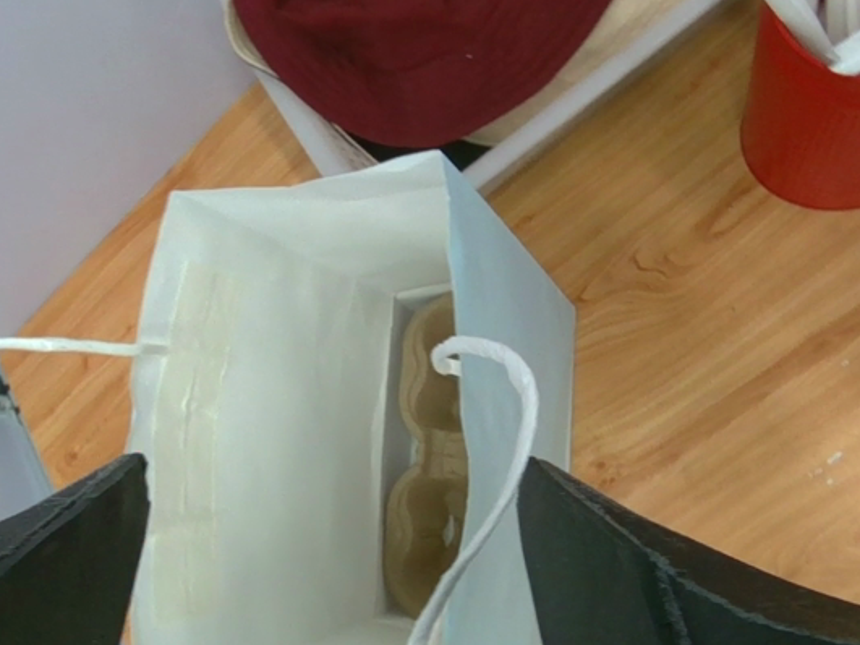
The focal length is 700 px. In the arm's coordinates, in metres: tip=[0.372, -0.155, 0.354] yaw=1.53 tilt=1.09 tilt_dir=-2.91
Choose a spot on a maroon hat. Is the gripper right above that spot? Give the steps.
Maroon hat: at (408, 64)
Going straight down, the gripper lands at: (581, 483)
Offset right in the picture ≈ -0.058 m
Offset up in the picture ≈ 0.226 m
Picture right, in the arm's axes = (cos(yaw), sin(yaw)) = (cos(1.53), sin(1.53)) = (0.041, 0.999)
Picture up, in the arm's axes = (-sin(yaw), cos(yaw)) = (-0.999, 0.041)
Move = offset right · picture right + offset up · picture up = -0.058 · (0.041, 0.999) + 0.226 · (-0.999, 0.041) = (-0.228, -0.049) m
Goal = tip + move = (0.372, -0.155) + (-0.228, -0.049) = (0.144, -0.204) m
Length of the move = √((-0.228)² + (-0.049)²) = 0.233 m
Lined up (within 0.02 m)? 0.233 ≥ 0.02, so no
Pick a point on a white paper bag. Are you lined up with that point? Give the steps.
White paper bag: at (293, 274)
Going straight down, the gripper lands at: (581, 483)
Offset right in the picture ≈ -0.111 m
Offset up in the picture ≈ 0.106 m
Picture right, in the arm's axes = (cos(yaw), sin(yaw)) = (cos(1.53), sin(1.53)) = (0.041, 0.999)
Picture up, in the arm's axes = (-sin(yaw), cos(yaw)) = (-0.999, 0.041)
Move = offset right · picture right + offset up · picture up = -0.111 · (0.041, 0.999) + 0.106 · (-0.999, 0.041) = (-0.110, -0.107) m
Goal = tip + move = (0.372, -0.155) + (-0.110, -0.107) = (0.262, -0.262) m
Length of the move = √((-0.110)² + (-0.107)²) = 0.153 m
Lined up (within 0.02 m)? 0.153 ≥ 0.02, so no
